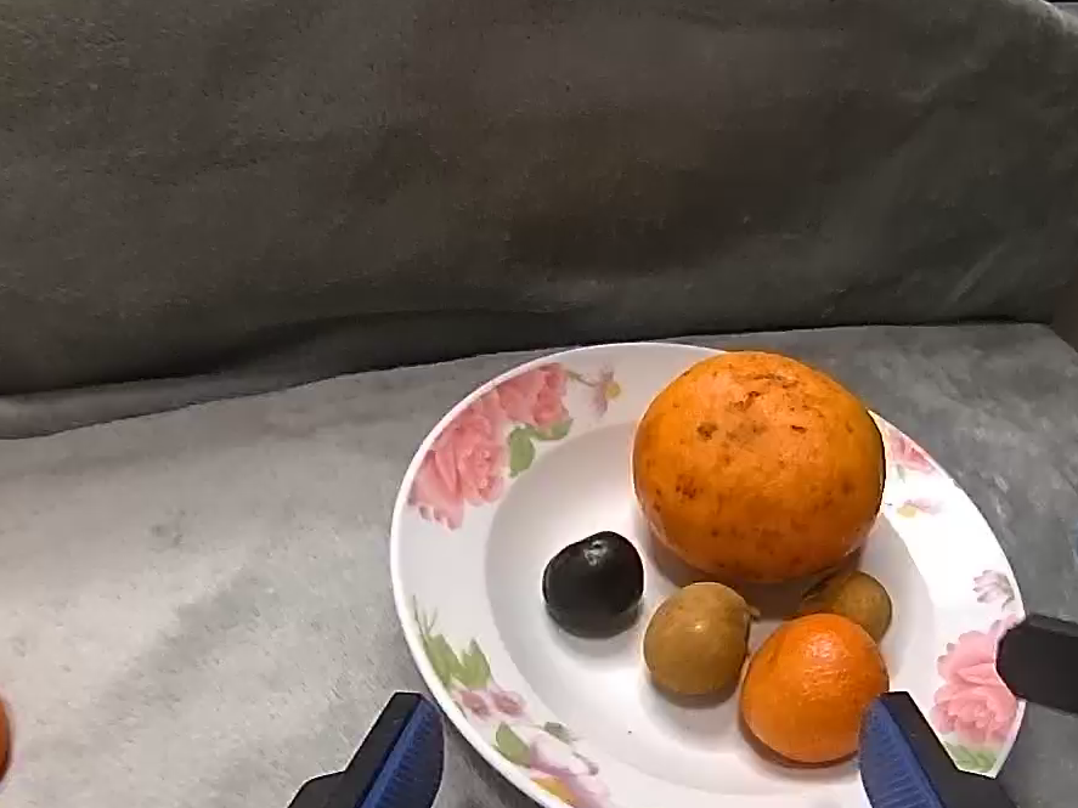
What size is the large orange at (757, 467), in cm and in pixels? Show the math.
Actual span: about 6.8 cm
Edge pixels: (633, 467), (884, 467)
Span in the image = 884 - 633 = 251 px
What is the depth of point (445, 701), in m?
0.146
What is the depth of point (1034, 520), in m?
0.282
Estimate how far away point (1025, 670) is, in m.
0.133
